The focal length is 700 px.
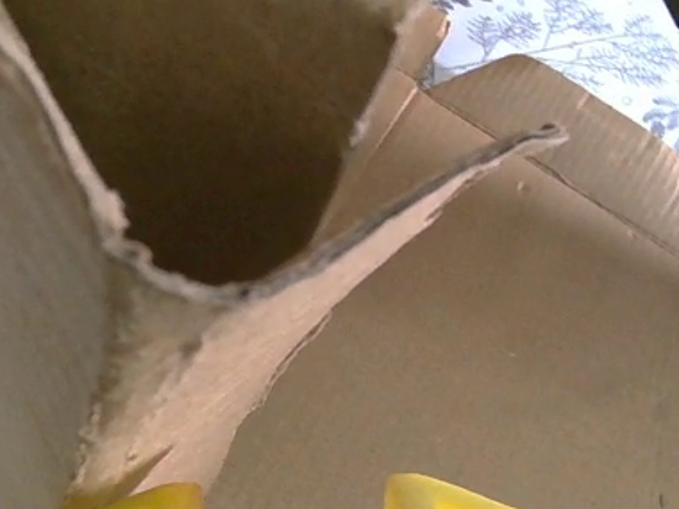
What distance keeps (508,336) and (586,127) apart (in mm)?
121

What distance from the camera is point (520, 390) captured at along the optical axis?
0.22m

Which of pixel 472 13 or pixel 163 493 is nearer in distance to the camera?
pixel 163 493

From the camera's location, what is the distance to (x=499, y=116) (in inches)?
11.21

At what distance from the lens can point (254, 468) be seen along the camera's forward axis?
6.80 inches

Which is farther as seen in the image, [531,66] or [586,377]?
[531,66]

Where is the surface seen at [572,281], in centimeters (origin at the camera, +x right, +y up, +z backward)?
(8.1, -0.9, -25.1)

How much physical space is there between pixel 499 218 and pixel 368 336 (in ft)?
0.25

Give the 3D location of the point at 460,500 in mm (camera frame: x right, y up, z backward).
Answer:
(14, -29, -83)

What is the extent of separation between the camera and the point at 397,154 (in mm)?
252

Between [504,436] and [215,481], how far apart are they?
8.7cm

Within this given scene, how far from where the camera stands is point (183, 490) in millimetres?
85

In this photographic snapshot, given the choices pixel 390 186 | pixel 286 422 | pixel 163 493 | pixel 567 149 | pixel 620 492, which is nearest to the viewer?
pixel 163 493

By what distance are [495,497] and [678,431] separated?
0.08m

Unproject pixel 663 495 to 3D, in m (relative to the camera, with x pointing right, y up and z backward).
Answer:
(0.097, -0.073, -0.217)

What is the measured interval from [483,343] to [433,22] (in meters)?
0.15

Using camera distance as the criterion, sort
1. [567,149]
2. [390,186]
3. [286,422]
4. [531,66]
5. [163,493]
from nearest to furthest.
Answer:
[163,493], [286,422], [390,186], [567,149], [531,66]

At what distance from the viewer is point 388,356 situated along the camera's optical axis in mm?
206

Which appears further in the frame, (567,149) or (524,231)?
(567,149)

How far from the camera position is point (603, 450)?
0.22m

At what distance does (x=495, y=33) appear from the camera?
0.32 m

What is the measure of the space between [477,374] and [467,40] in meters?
0.16

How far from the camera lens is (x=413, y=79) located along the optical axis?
278 mm
